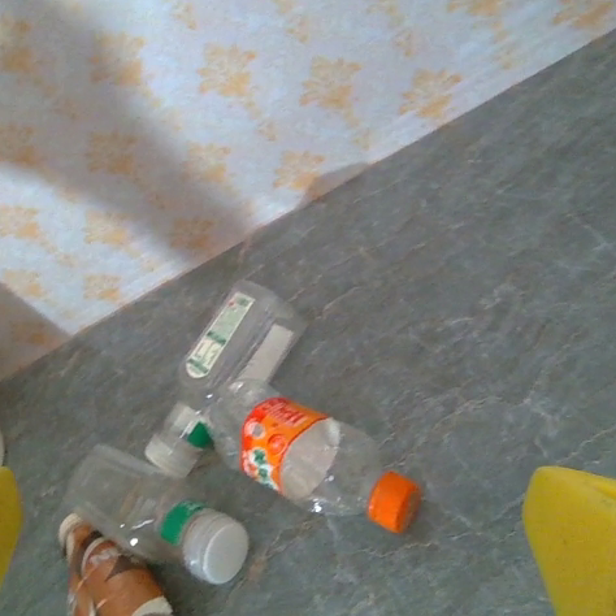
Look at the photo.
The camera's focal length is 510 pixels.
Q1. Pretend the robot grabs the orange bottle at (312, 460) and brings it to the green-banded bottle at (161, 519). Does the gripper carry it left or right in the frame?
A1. left

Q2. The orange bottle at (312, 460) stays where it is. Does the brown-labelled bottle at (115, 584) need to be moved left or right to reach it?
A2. right

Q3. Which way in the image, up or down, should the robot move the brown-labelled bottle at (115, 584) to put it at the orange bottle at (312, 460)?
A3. up

